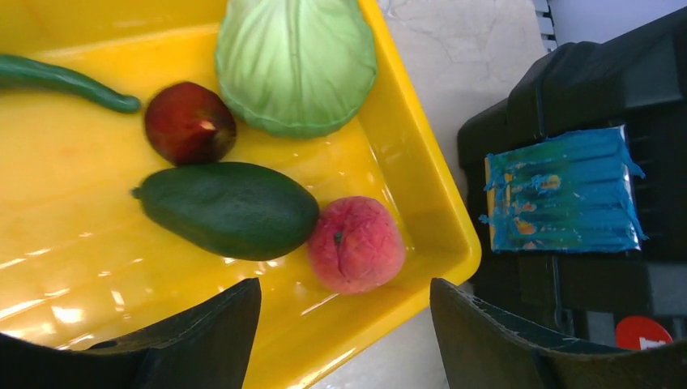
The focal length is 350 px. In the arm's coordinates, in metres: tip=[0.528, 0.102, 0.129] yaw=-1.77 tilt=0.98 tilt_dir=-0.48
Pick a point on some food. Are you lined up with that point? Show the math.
Food: pixel (356, 249)
Where the gripper would land if it went straight down: (285, 278)
Error right in the picture ≈ 0.029 m
Error up in the picture ≈ 0.018 m
Picture right, in the arm's axes = (cos(yaw), sin(yaw)) = (cos(-1.77), sin(-1.77)) = (-0.198, -0.980)
Picture up, in the arm's axes = (-sin(yaw), cos(yaw)) = (0.980, -0.198)
Move = error right · picture right + error up · picture up = 0.029 · (-0.198, -0.980) + 0.018 · (0.980, -0.198) = (0.012, -0.032) m
Target = tip + move = (0.528, 0.102) + (0.012, -0.032) = (0.540, 0.070) m
Length of the move = √(0.012² + (-0.032)²) = 0.034 m
Lined up (within 0.02 m)? 0.034 ≥ 0.02, so no
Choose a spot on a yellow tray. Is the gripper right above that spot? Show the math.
Yellow tray: pixel (101, 273)
Where the gripper would land if it went straight down: (285, 278)
Error right in the picture ≈ -0.108 m
Error up in the picture ≈ 0.004 m
Picture right, in the arm's axes = (cos(yaw), sin(yaw)) = (cos(-1.77), sin(-1.77)) = (-0.198, -0.980)
Picture up, in the arm's axes = (-sin(yaw), cos(yaw)) = (0.980, -0.198)
Move = error right · picture right + error up · picture up = -0.108 · (-0.198, -0.980) + 0.004 · (0.980, -0.198) = (0.025, 0.105) m
Target = tip + move = (0.528, 0.102) + (0.025, 0.105) = (0.553, 0.207) m
Length of the move = √(0.025² + 0.105²) = 0.108 m
Lined up (within 0.02 m)? 0.108 ≥ 0.02, so no
